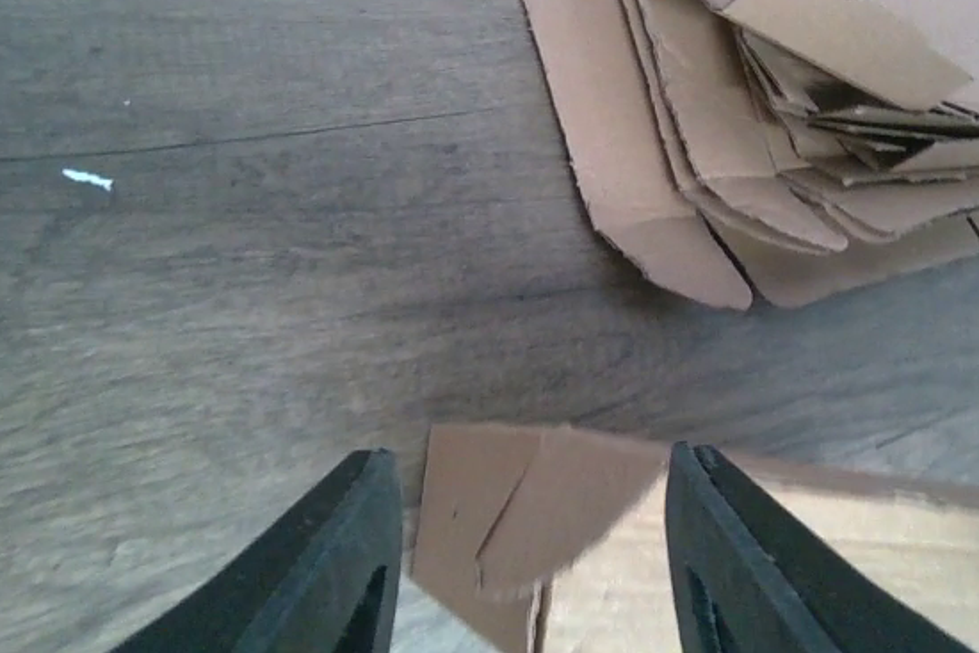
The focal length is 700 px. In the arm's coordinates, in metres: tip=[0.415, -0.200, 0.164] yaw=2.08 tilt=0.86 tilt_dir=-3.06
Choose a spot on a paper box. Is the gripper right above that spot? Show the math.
Paper box: pixel (542, 540)
Going straight down, the gripper lands at: (333, 480)
Offset right in the picture ≈ 0.022 m
Offset up in the picture ≈ -0.011 m
Picture right, in the arm's axes = (cos(yaw), sin(yaw)) = (cos(2.08), sin(2.08)) = (-0.487, 0.873)
Picture up, in the arm's axes = (-sin(yaw), cos(yaw)) = (-0.873, -0.487)
Move = offset right * picture right + offset up * picture up = 0.022 * (-0.487, 0.873) + (-0.011) * (-0.873, -0.487) = (-0.001, 0.025) m
Target = tip + move = (0.415, -0.200) + (-0.001, 0.025) = (0.414, -0.175) m
Distance to move = sqrt((-0.001)^2 + 0.025^2) = 0.025 m
Lined up (within 0.02 m)? 0.025 >= 0.02, so no
